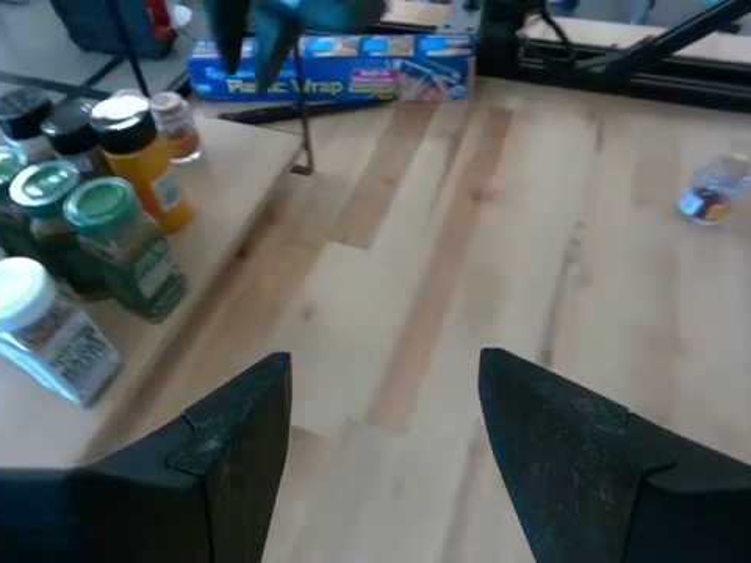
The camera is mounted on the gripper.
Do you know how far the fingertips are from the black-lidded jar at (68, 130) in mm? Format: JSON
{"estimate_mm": 364}
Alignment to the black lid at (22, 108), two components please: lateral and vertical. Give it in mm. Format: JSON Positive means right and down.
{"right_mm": -253, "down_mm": -51}
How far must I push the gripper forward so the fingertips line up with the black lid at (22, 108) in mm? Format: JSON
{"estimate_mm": 315}
